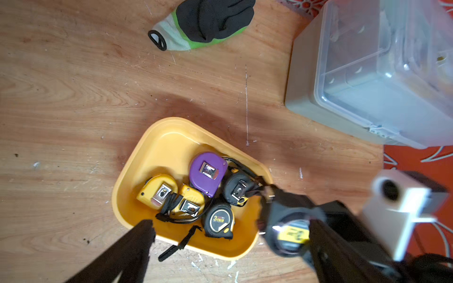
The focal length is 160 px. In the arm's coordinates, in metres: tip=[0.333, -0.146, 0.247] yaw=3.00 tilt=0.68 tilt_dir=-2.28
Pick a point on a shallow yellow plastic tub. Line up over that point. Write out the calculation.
Shallow yellow plastic tub: at (127, 186)
Going straight down, the gripper lands at: (180, 176)
Error right in the picture ≈ -0.083 m
Error up in the picture ≈ -0.007 m
Picture right, in the arm's axes = (cos(yaw), sin(yaw)) = (cos(3.00), sin(3.00)) = (-0.990, 0.141)
Picture up, in the arm's axes = (-sin(yaw), cos(yaw)) = (-0.141, -0.990)
Move = error right * picture right + error up * picture up = -0.083 * (-0.990, 0.141) + (-0.007) * (-0.141, -0.990) = (0.083, -0.005) m
Target = tip + move = (0.333, -0.146) + (0.083, -0.005) = (0.416, -0.151) m
Distance to move = sqrt(0.083^2 + (-0.005)^2) = 0.083 m
Lined up before moving (within 0.02 m)? 0.083 >= 0.02, so no
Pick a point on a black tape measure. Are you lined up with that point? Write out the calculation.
Black tape measure: at (291, 235)
Going straight down, the gripper lands at: (180, 176)
Error right in the picture ≈ 0.087 m
Error up in the picture ≈ -0.036 m
Picture right, in the arm's axes = (cos(yaw), sin(yaw)) = (cos(3.00), sin(3.00)) = (-0.990, 0.141)
Picture up, in the arm's axes = (-sin(yaw), cos(yaw)) = (-0.141, -0.990)
Move = error right * picture right + error up * picture up = 0.087 * (-0.990, 0.141) + (-0.036) * (-0.141, -0.990) = (-0.081, 0.048) m
Target = tip + move = (0.333, -0.146) + (-0.081, 0.048) = (0.252, -0.098) m
Distance to move = sqrt((-0.081)^2 + 0.048^2) = 0.094 m
Lined up (within 0.02 m)? 0.094 >= 0.02, so no
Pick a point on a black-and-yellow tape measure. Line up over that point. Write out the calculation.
Black-and-yellow tape measure: at (219, 220)
Going straight down, the gripper lands at: (180, 176)
Error right in the picture ≈ 0.066 m
Error up in the picture ≈ -0.075 m
Picture right, in the arm's axes = (cos(yaw), sin(yaw)) = (cos(3.00), sin(3.00)) = (-0.990, 0.141)
Picture up, in the arm's axes = (-sin(yaw), cos(yaw)) = (-0.141, -0.990)
Move = error right * picture right + error up * picture up = 0.066 * (-0.990, 0.141) + (-0.075) * (-0.141, -0.990) = (-0.055, 0.084) m
Target = tip + move = (0.333, -0.146) + (-0.055, 0.084) = (0.278, -0.062) m
Distance to move = sqrt((-0.055)^2 + 0.084^2) = 0.100 m
Lined up before moving (within 0.02 m)? 0.100 >= 0.02, so no
